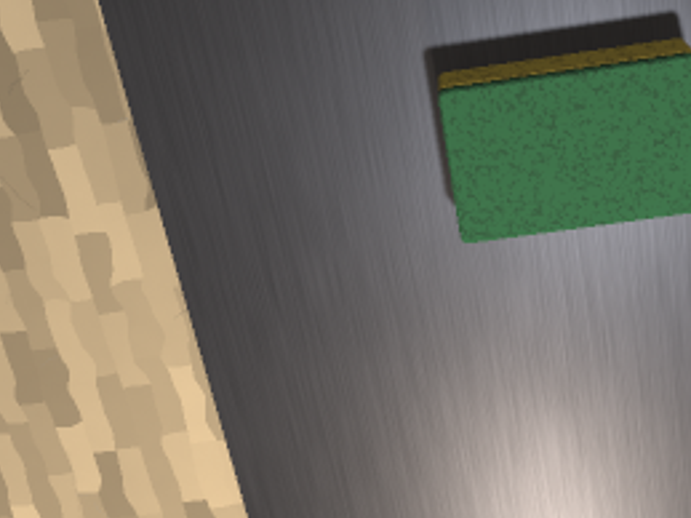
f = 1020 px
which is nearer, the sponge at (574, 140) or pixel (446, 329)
The sponge at (574, 140).

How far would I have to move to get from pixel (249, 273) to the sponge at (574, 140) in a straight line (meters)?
0.162 m.

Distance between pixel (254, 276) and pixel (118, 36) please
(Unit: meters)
0.121 m.

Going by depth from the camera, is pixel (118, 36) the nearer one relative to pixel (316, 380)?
Yes.

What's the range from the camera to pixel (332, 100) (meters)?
0.432 m.

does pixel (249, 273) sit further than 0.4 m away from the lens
Yes.

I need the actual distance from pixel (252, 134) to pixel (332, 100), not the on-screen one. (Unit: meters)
0.038 m.

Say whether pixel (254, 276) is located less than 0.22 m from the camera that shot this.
No.

